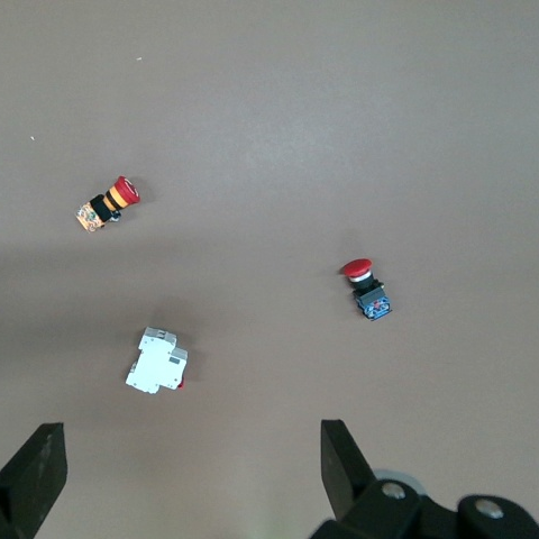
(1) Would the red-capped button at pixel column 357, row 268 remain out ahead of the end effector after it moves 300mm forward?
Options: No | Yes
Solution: Yes
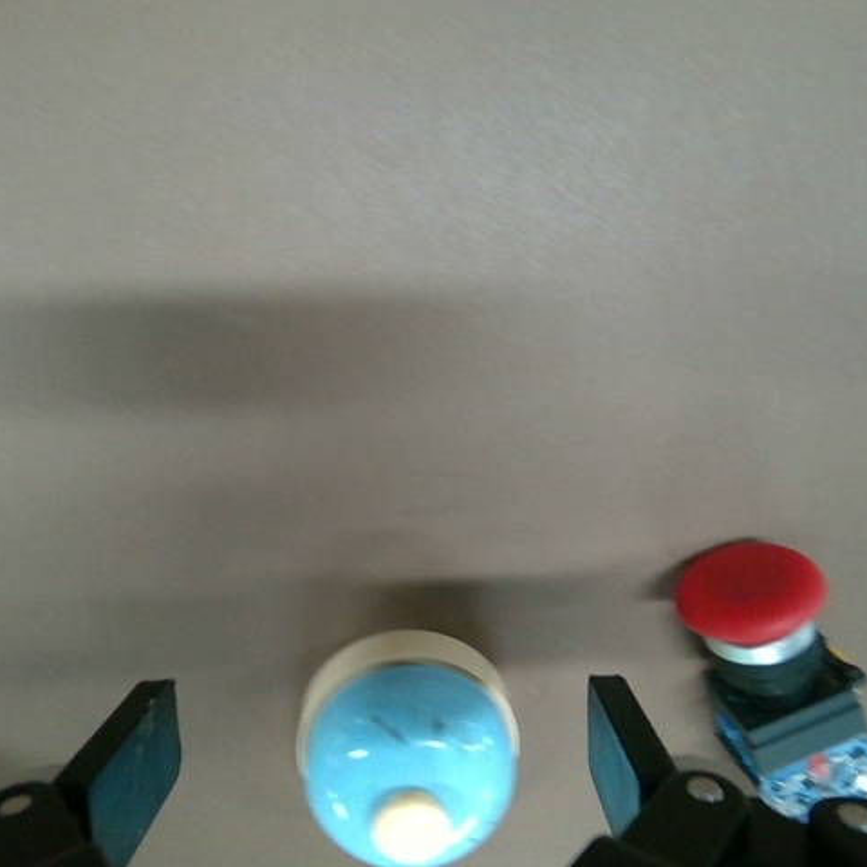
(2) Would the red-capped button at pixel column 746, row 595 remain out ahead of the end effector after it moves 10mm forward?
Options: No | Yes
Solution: Yes
